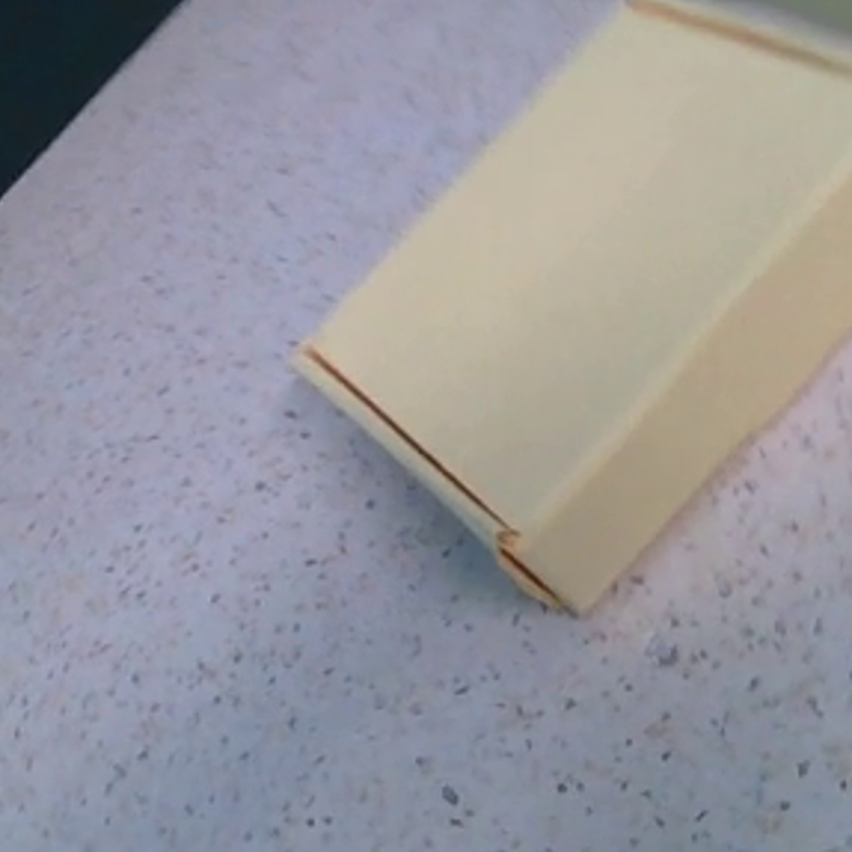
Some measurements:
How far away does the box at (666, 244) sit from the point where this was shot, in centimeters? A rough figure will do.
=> Close to 29 centimeters.
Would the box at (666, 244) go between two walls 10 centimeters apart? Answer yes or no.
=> no
